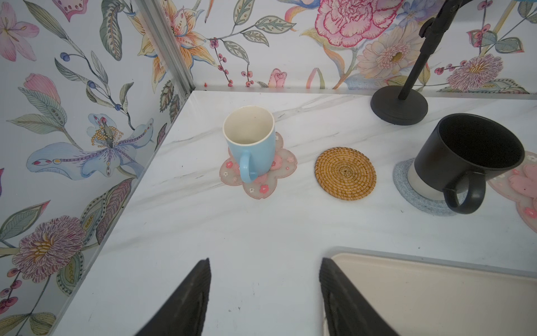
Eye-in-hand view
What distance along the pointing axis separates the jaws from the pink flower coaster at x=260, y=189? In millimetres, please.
231 millimetres
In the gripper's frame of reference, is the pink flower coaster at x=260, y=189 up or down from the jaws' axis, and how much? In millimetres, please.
down 110 millimetres
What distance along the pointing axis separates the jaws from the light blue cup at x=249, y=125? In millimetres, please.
270 millimetres
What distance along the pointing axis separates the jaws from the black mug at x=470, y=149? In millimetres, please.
191 millimetres
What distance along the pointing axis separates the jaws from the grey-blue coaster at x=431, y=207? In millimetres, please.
175 millimetres
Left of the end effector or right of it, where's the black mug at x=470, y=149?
right
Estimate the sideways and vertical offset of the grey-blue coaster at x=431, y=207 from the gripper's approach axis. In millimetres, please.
right 268 millimetres, then down 105 millimetres
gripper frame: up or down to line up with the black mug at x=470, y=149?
down
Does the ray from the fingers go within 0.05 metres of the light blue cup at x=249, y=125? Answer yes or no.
yes
